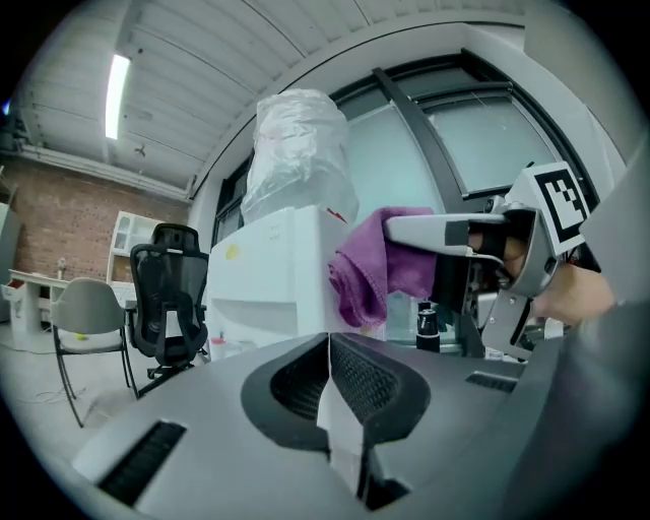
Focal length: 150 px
Measured from the camera, the spot at pixel 264,194 is 26.2 cm away.
When the spot at pixel 209,171 and the spot at pixel 443,167 are compared by distance to the camera, the closer is the spot at pixel 443,167.
The depth of the spot at pixel 259,138 is 30.5 cm.
As for the spot at pixel 218,228 and the spot at pixel 450,207, the farther away is the spot at pixel 218,228.
The camera sees the spot at pixel 414,257 at a depth of 13.1 cm.
